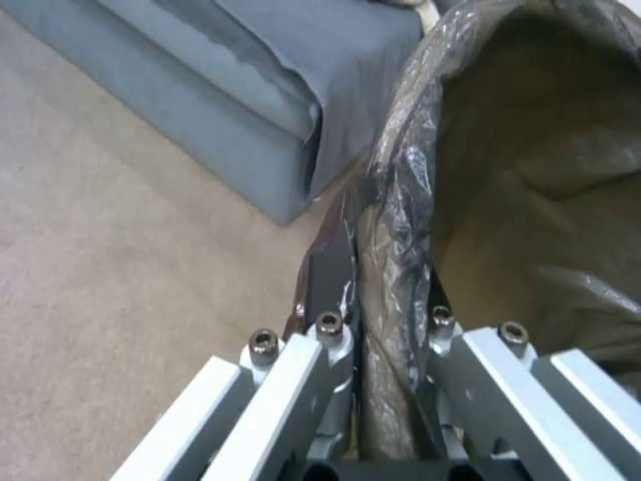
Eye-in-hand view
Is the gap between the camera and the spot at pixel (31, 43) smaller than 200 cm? yes
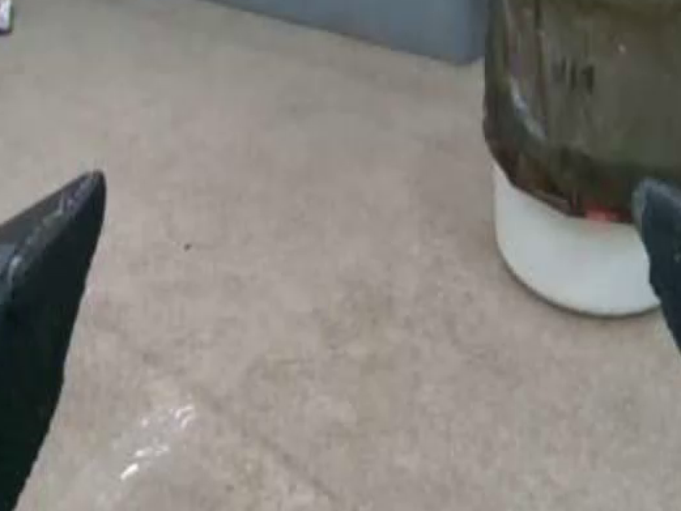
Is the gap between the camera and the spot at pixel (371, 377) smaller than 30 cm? no
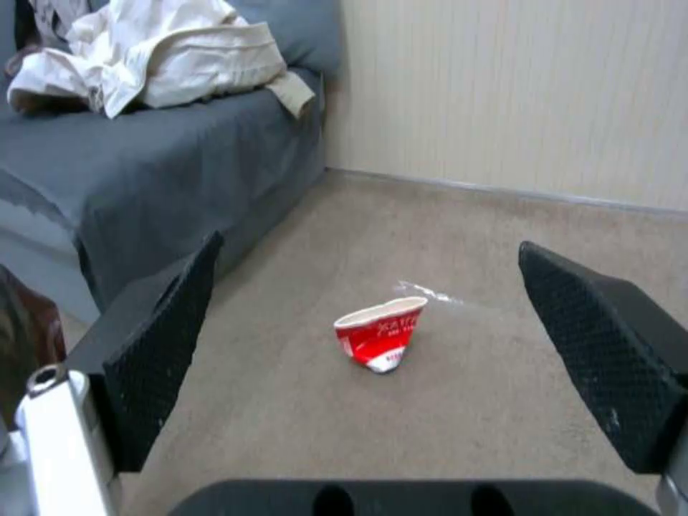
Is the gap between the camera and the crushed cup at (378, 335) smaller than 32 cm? no
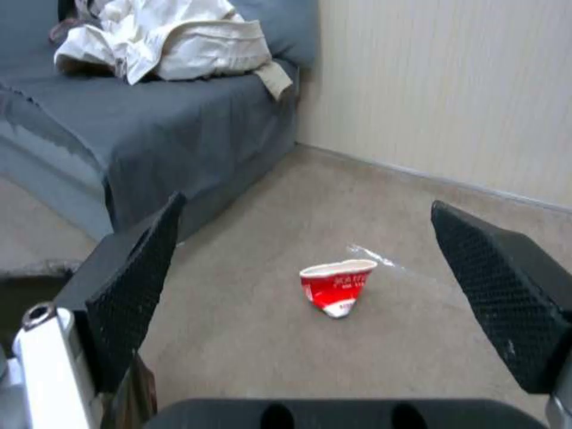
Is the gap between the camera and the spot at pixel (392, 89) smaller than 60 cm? no
